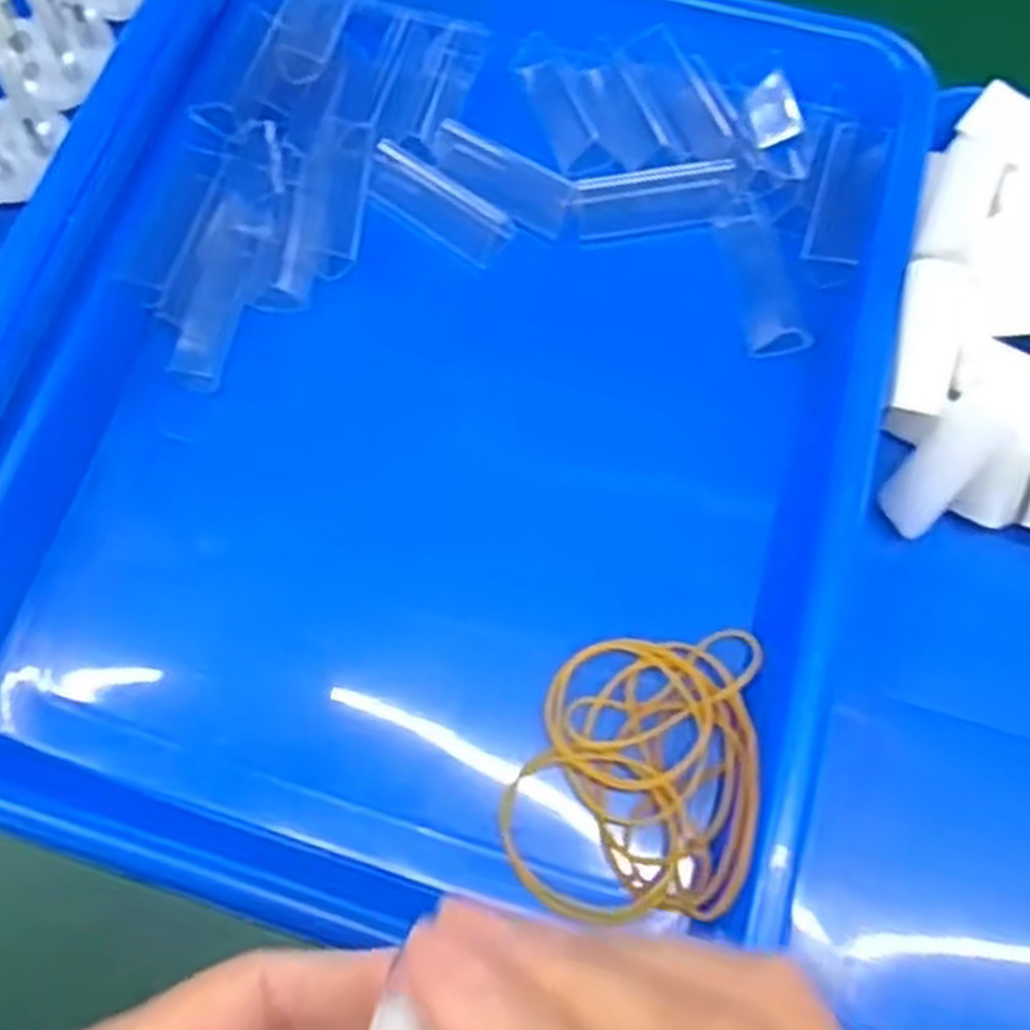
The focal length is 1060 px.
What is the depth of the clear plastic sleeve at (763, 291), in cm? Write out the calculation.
Opposite edges: (741, 208), (783, 355)
Physical size ≈ 5.1 cm
Apparent size = √((783 - 741)² + (355 - 208)²) = 153 px
Depth = focal length · physical size / apparent size = 1060 · 5.1 / 153 = 35.3 cm
